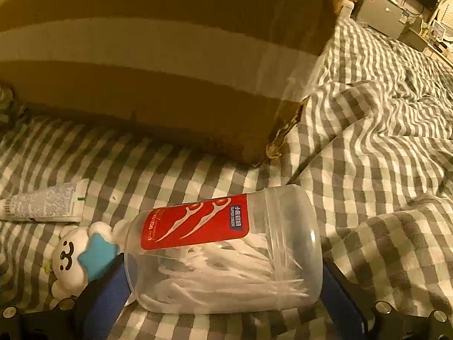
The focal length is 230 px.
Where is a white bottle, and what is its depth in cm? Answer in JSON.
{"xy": [240, 253], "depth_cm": 9.2}
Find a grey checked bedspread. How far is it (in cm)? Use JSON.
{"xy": [404, 163], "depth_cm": 16.4}
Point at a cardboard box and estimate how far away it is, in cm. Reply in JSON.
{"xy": [198, 46], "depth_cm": 8.6}
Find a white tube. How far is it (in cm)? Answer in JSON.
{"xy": [60, 202], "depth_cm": 13.6}
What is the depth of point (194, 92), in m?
0.11
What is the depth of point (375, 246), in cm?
10.7
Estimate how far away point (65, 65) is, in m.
0.10
